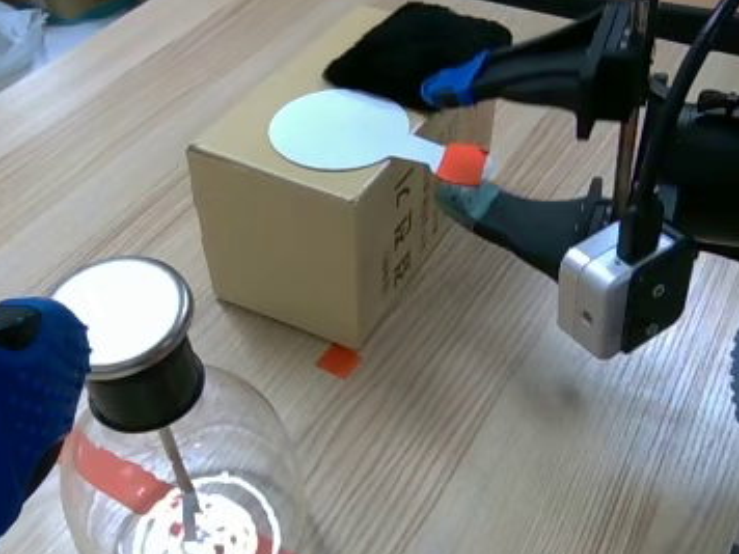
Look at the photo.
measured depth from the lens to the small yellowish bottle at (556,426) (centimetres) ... Small yellowish bottle not found.
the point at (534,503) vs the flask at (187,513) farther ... point at (534,503)
